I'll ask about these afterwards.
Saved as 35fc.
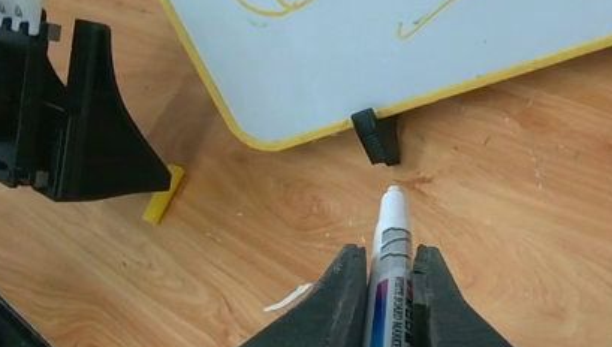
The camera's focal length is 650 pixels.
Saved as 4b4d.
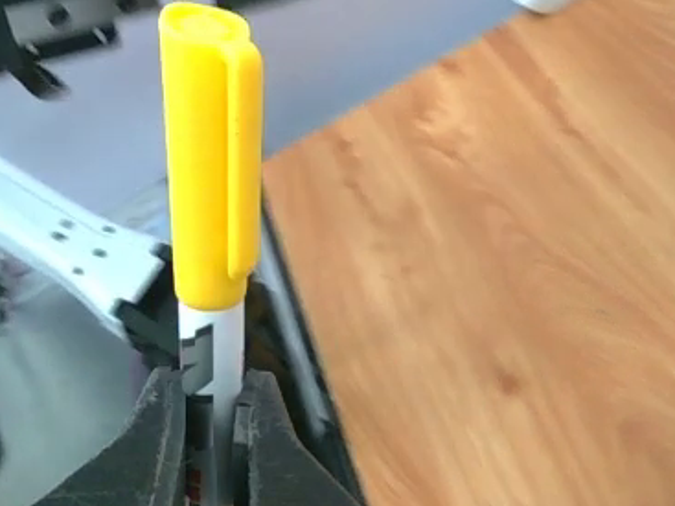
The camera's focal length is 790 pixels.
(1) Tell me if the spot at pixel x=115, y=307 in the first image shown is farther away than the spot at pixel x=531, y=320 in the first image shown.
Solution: yep
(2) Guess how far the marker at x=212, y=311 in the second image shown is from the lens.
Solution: 0.115 m, roughly.
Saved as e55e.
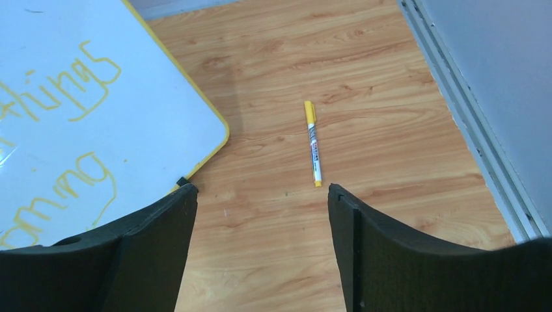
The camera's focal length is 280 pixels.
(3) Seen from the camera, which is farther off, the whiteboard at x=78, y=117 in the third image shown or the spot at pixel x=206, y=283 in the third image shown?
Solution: The spot at pixel x=206, y=283 in the third image shown is the more distant one.
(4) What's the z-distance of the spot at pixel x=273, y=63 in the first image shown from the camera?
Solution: Somewhere near 0.369 m.
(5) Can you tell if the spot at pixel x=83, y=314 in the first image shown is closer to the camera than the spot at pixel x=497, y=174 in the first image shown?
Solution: nope
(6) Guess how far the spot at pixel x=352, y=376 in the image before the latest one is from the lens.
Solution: Roughly 0.579 m from the viewpoint.
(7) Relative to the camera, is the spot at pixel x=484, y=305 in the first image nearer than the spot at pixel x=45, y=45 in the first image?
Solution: yep
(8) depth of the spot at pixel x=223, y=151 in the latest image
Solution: The spot at pixel x=223, y=151 in the latest image sits about 0.439 m away.
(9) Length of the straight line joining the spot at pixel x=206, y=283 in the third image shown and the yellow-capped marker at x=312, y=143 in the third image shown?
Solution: It's about 0.242 m.
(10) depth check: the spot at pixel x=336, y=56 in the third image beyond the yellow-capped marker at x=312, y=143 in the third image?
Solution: yep
